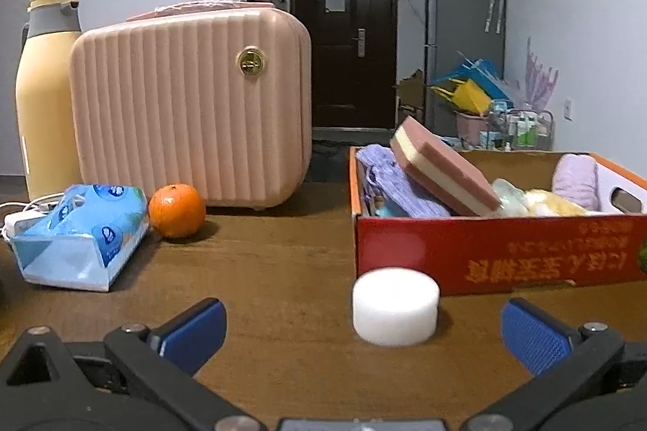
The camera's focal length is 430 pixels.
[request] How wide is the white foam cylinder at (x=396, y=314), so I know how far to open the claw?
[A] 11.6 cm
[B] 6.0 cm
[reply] [B] 6.0 cm
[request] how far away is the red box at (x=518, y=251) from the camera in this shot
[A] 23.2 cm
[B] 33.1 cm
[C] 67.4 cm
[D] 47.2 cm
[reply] [B] 33.1 cm
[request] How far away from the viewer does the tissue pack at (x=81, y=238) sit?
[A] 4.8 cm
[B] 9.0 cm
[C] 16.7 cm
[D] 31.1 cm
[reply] [D] 31.1 cm
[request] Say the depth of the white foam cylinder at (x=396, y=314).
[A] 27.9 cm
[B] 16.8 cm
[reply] [A] 27.9 cm
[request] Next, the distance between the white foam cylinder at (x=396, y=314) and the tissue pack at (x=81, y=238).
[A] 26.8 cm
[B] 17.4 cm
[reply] [A] 26.8 cm
